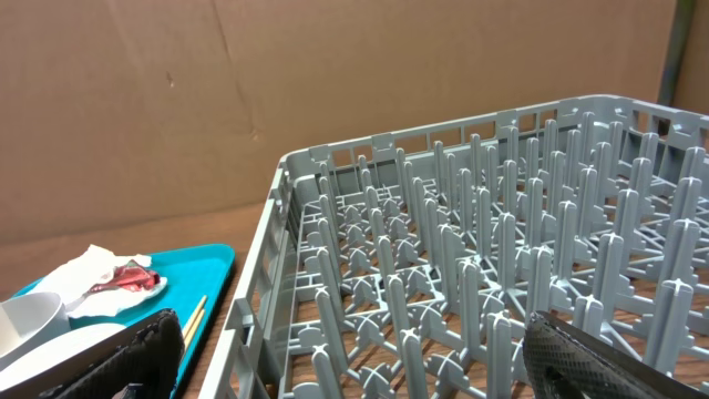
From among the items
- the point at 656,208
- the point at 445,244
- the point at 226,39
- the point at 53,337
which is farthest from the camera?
the point at 226,39

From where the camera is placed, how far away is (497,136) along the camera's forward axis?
1.642 ft

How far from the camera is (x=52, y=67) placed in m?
0.541

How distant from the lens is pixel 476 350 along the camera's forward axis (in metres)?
0.271

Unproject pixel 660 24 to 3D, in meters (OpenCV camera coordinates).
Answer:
(0.458, -0.256, 0.528)

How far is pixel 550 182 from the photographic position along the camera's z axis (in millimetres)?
415

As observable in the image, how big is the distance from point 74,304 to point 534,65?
2.286ft

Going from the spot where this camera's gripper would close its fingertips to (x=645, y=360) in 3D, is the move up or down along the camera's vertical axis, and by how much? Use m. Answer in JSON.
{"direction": "down", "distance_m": 0.073}

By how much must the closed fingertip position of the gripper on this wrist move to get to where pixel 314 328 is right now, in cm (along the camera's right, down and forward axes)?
(-3.1, 7.5, 20.9)

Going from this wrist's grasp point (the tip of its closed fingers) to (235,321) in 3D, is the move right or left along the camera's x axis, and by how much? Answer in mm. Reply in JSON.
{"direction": "left", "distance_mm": 74}

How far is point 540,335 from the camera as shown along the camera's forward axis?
8.7cm

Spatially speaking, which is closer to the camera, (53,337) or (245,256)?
(53,337)

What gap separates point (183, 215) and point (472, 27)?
58.0 cm

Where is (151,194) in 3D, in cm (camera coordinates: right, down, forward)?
(-35.8, -0.6, 64.1)

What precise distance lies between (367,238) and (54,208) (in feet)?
1.969

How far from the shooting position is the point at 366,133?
59.5 centimetres

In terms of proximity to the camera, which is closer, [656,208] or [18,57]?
[656,208]

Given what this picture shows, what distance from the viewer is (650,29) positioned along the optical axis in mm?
530

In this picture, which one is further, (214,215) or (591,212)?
(214,215)

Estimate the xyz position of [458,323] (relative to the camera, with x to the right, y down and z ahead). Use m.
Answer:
(0.094, 0.110, 0.314)

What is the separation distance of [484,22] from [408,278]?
40.3 centimetres

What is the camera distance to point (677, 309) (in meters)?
0.211

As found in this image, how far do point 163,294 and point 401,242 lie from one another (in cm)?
29.7

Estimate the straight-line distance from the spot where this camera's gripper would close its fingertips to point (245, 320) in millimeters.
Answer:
169

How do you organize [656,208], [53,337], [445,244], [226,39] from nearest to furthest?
1. [445,244]
2. [53,337]
3. [656,208]
4. [226,39]

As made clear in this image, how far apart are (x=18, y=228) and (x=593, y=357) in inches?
35.60

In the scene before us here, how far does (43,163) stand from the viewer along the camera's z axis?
61.2 centimetres
